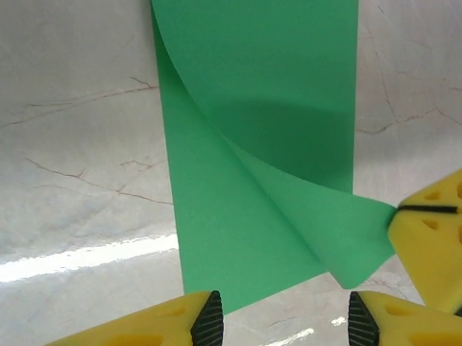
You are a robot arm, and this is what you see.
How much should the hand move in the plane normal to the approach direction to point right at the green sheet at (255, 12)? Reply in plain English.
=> Aligning the claw with the green sheet at (255, 12) in gripper coordinates takes 0.011 m left and 0.062 m up.
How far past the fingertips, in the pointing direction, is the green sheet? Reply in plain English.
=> The approach depth from the fingertips to the green sheet is about 0.092 m.
